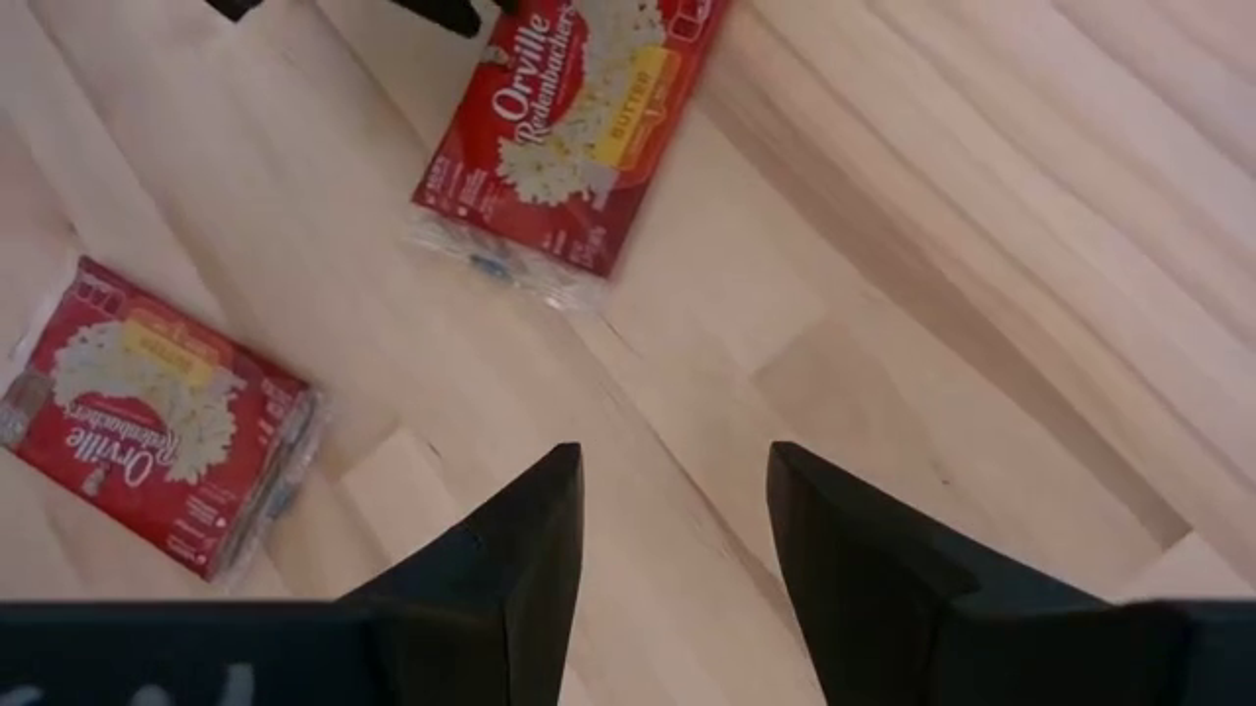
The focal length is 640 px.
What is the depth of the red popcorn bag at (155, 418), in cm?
30.2
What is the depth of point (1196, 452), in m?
0.24
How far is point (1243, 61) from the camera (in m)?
0.26
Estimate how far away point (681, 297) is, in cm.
28.7
